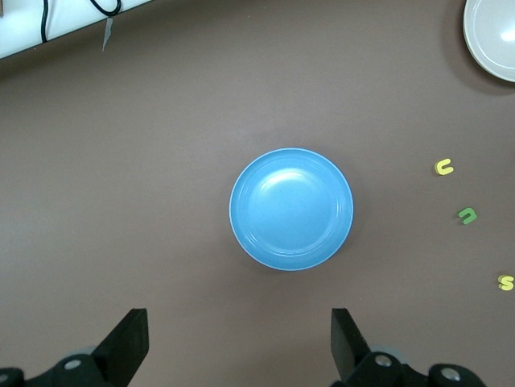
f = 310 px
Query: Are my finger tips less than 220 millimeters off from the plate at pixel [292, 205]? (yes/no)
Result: No.
